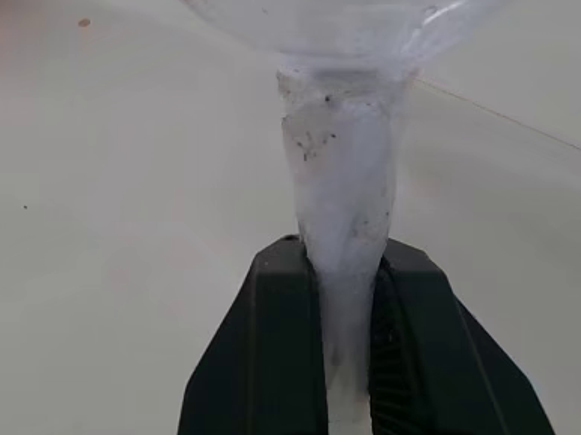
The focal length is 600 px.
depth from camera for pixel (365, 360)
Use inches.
It's 3.3 in away.
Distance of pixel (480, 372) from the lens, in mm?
66 mm or so.
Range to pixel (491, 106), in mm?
215 mm.
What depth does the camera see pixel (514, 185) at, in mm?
About 194 mm from the camera.
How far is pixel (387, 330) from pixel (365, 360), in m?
Approximately 0.013 m.
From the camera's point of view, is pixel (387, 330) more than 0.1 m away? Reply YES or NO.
NO
